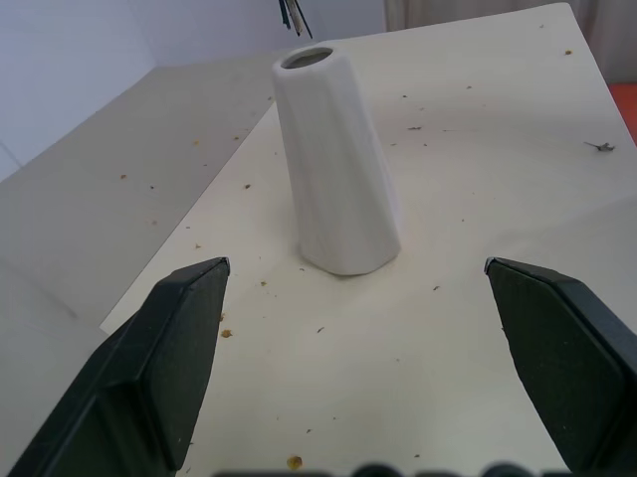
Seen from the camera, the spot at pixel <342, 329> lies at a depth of 25 cm.
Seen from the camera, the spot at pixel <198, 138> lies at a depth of 52 cm.
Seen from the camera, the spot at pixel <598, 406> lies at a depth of 6 cm.
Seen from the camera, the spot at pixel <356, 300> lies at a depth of 26 cm.
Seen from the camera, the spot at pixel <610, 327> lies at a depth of 7 cm.
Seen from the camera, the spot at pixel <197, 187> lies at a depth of 43 cm.
